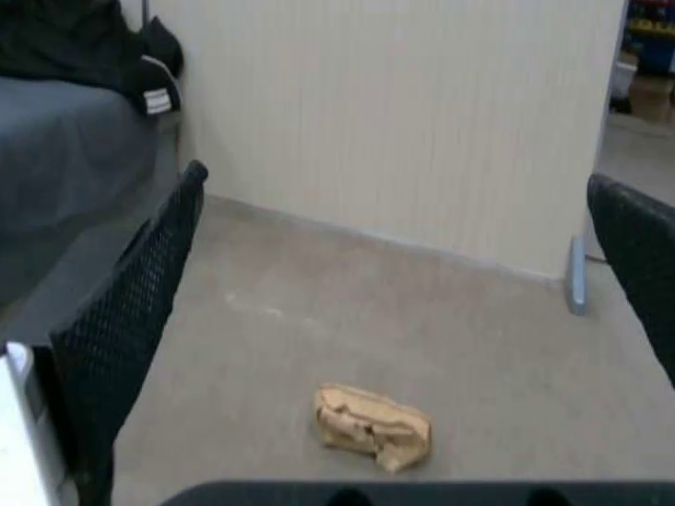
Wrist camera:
<question>What would the wad measure tip to tip (cm)? Roughly is fine.</question>
<answer>18 cm.</answer>
<question>Compute the depth of the wad in camera coordinates. Answer in cm. Roughly is fine.</question>
<answer>67 cm.</answer>
